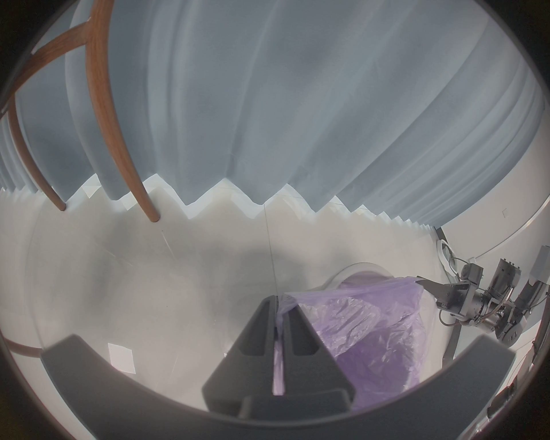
Q1. What is the distance between the camera and the surface at <350, 241>? Tell me briefly.
A1. Roughly 0.571 m from the viewpoint.

Q2. Could you estimate how far the surface at <380, 139> is from the camera? Tell me briefly.
A2. Roughly 0.254 m from the viewpoint.

Q3. need distance the surface at <326, 261> to the surface at <242, 274>
Tell me briefly.
A3. Just about 0.279 m.

